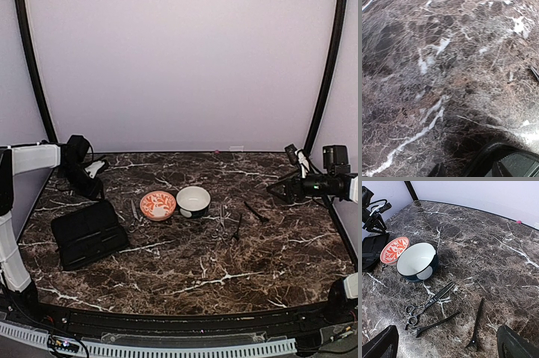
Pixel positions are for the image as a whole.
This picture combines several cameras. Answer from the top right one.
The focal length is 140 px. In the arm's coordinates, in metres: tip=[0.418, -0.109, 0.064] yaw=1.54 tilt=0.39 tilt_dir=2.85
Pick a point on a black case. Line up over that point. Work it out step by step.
Black case: at (533, 172)
Going straight down, the gripper lands at: (464, 145)
Gap right in the image: about 0.088 m
Gap up in the image: about -0.048 m
Image right, in the arm's axes = (cos(yaw), sin(yaw)) = (cos(1.54), sin(1.54)) = (0.031, 1.000)
Image up, in the arm's axes = (-sin(yaw), cos(yaw)) = (-1.000, 0.031)
Move = gap right * image right + gap up * image up = 0.088 * (0.031, 1.000) + (-0.048) * (-1.000, 0.031) = (0.051, 0.087) m
New position = tip + move = (0.418, -0.109) + (0.051, 0.087) = (0.469, -0.022) m
Length of the move = sqrt(0.051^2 + 0.087^2) = 0.101 m
Already lined up (within 0.02 m)? 0.101 >= 0.02, so no
